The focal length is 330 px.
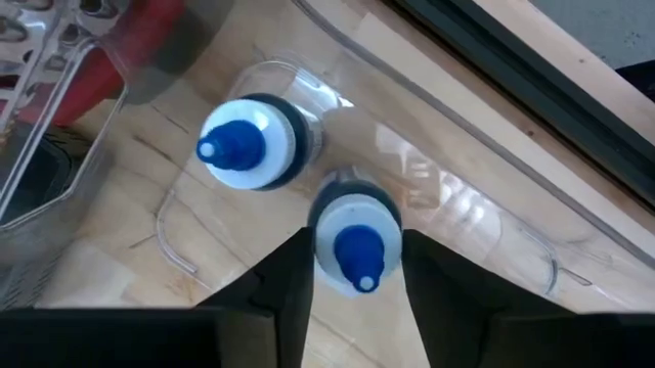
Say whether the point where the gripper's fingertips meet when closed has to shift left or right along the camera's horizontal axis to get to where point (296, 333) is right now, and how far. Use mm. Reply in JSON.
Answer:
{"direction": "left", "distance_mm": 18}

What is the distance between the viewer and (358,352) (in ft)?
0.714

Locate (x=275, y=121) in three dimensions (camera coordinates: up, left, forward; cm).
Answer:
(1.9, 1.5, 9.7)

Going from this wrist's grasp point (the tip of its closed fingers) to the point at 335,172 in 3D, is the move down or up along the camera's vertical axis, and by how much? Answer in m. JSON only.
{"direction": "up", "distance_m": 0.027}

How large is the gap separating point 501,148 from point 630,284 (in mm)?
115

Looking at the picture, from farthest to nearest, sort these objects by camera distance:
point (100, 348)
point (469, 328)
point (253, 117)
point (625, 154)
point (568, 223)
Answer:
point (568, 223) → point (625, 154) → point (253, 117) → point (469, 328) → point (100, 348)

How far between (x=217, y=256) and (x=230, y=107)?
142 millimetres

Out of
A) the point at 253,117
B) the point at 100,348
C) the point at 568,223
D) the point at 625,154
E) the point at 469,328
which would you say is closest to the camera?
the point at 100,348

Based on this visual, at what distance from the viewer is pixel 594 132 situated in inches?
6.66

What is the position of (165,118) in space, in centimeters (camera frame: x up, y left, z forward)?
(4.1, 10.0, 20.2)

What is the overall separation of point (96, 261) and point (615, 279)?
1.079 feet

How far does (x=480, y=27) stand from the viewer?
16.5cm

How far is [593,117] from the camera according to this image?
0.167 m

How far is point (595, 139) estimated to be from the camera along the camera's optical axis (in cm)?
17.1

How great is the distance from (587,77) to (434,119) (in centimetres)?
8.4

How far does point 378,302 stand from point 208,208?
0.123 metres

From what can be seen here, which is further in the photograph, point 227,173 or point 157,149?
point 157,149

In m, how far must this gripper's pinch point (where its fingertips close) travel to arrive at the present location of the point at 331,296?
0.117

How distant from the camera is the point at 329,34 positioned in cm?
18.7

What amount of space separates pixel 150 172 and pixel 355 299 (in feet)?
0.500

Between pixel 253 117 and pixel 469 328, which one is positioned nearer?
pixel 469 328

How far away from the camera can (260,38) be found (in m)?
0.190

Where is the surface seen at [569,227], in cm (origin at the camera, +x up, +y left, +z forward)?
(-2.5, -14.3, 19.5)

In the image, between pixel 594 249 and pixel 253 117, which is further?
pixel 594 249

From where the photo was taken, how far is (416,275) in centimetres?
9.0

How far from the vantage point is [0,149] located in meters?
0.103

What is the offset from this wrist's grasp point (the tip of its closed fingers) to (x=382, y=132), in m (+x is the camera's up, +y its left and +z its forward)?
(0.050, -0.021, 0.085)
